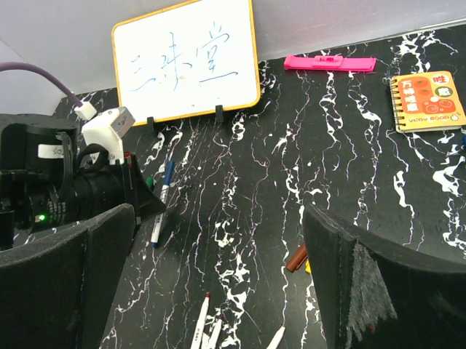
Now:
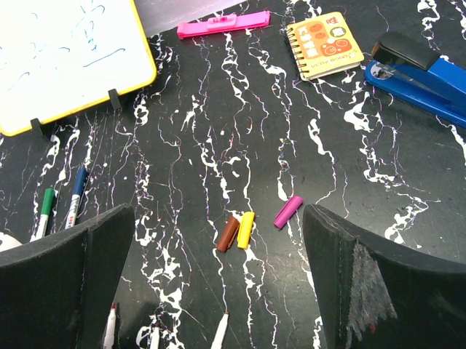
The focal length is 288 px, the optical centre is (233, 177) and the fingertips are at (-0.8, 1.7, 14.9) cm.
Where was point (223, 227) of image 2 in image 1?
[294, 249]
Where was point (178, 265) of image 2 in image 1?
[247, 271]
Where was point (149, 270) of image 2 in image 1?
[222, 268]
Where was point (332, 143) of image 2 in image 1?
[415, 198]
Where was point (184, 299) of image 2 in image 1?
[248, 303]
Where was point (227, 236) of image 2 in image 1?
[297, 258]
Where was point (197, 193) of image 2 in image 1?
[276, 213]
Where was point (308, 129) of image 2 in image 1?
[393, 179]
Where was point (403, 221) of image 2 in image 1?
out of view
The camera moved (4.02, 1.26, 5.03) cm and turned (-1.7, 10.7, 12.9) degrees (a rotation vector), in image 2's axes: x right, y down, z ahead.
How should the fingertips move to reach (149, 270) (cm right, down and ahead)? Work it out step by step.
Match in image 1: (222, 268)
Lens distortion: small
Corrected for the turn = (222, 268) rotated by (1.7, -10.7, -12.9) degrees = (188, 267)
Disparity in x = 188 − 149 = 39 px
Pixels from centre = 188 − 233 = -45 px
Depth = (focal length × move right − pixels from centre × move ahead) ÷ disparity = (288 × 4.02 − (-45) × 5.03) ÷ 39 = (1157.76 − (-226.35)) ÷ 39 = 1384.11 ÷ 39 = 35.5 cm
Right of the camera ≈ -10.5 cm
Down from the camera ≈ 11.6 cm
Offset = (right, down, depth) − fingertips = (-10.5, 11.6, 35.5) − (-0.8, 1.7, 14.9) = (-9.7, 9.9, 20.6) cm
Between the fingers? no
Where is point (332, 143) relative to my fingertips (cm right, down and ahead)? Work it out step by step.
Match in image 1: (415, 198)
Lens distortion: small, but there's too little parallax to triangulate reliably
Depth ≈ 34.5 cm
Right of the camera = (x − centre x) × depth ÷ focal length = (332 − 233) × 34.5 ÷ 288 = 11.9 cm
Down from the camera = (y − centre y) × depth ÷ focal length = (143 − 177) × 34.5 ÷ 288 = -4.1 cm
Offset = (right, down, depth) − fingertips = (11.9, -4.1, 34.5) − (-0.8, 1.7, 14.9) = (12.7, -5.8, 19.6) cm
Between the fingers? no
